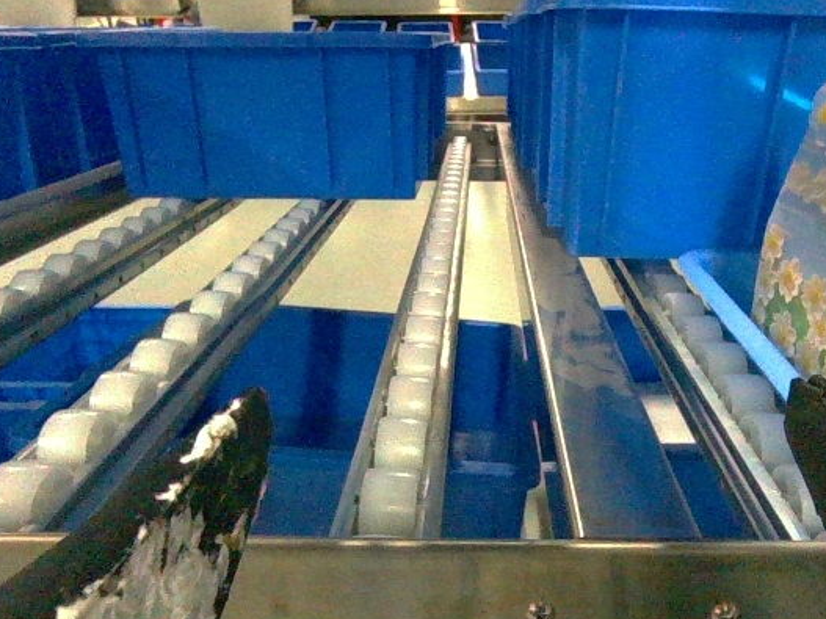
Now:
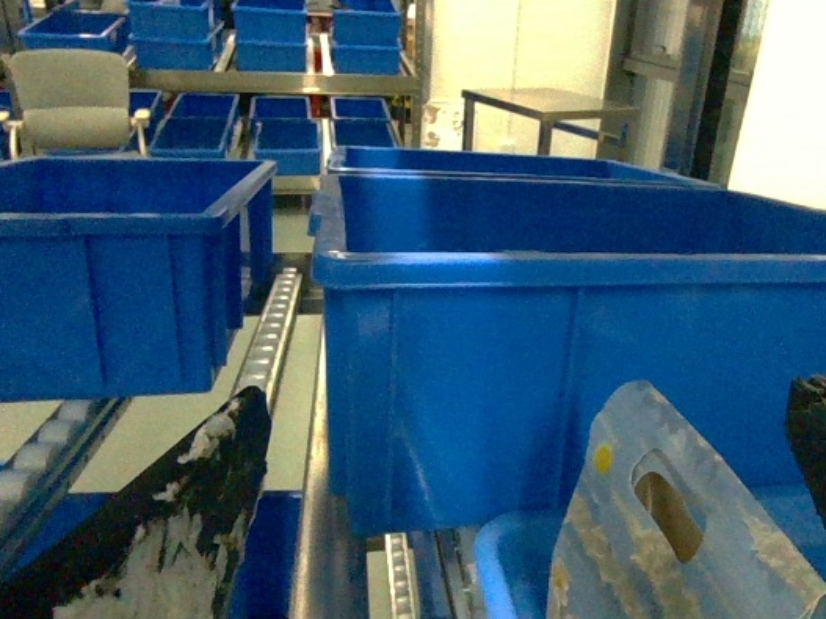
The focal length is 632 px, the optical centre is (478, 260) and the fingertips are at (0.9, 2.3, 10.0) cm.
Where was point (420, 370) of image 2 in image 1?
[642, 99]
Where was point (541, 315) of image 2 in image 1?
[754, 51]
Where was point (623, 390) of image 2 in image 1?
out of view
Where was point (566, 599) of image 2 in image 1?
[781, 251]
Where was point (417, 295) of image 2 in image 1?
[644, 22]
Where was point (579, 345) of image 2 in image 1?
[785, 89]
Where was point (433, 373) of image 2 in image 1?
[652, 103]
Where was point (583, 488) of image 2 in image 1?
[806, 148]
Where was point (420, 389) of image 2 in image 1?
[639, 118]
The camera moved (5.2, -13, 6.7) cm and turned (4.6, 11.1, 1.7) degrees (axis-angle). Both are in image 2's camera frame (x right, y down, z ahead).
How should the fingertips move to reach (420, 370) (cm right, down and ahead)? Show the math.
Same point in image 1: (642, 99)
Lens distortion: small
With the camera's turn undone = (642, 99) rotated by (-4.6, -11.1, -1.7) degrees = (511, 153)
Parallax in y = 153 - 370 = -217 px
Pixels from centre = 153 - 260 = -107 px
Depth = (focal length × move down - pixels from centre × move ahead) / parallax = (632 × (-13) - (-107) × 6.7) / (-217) = (-8216 - (-716.9)) / (-217) = -7499.1 / (-217) = 34.6 cm
Right of the camera = (x - centre x) × depth / focal length = (420 - 478) × 34.6 / 632 = -3.2 cm
Down from the camera = (y - centre y) × depth / focal length = (370 - 260) × 34.6 / 632 = 6.0 cm
Offset = (right, down, depth) - fingertips = (-3.2, 6.0, 34.6) - (0.9, 2.3, 10.0) = (-4.1, 3.7, 24.6) cm
Between the fingers? no
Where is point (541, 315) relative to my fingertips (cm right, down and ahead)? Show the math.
Same point in image 1: (754, 51)
Lens distortion: small
With the camera's turn undone = (754, 51) rotated by (-4.6, -11.1, -1.7) degrees = (609, 111)
Parallax in y = 111 - 315 = -204 px
Pixels from centre = 111 - 260 = -149 px
Depth = (focal length × move down - pixels from centre × move ahead) / parallax = (632 × (-13) - (-149) × 6.7) / (-204) = (-8216 - (-998.3)) / (-204) = -7217.7 / (-204) = 35.4 cm
Right of the camera = (x - centre x) × depth / focal length = (541 - 478) × 35.4 / 632 = 3.5 cm
Down from the camera = (y - centre y) × depth / focal length = (315 - 260) × 35.4 / 632 = 3.1 cm
Offset = (right, down, depth) - fingertips = (3.5, 3.1, 35.4) - (0.9, 2.3, 10.0) = (2.6, 0.8, 25.4) cm
Between the fingers? no
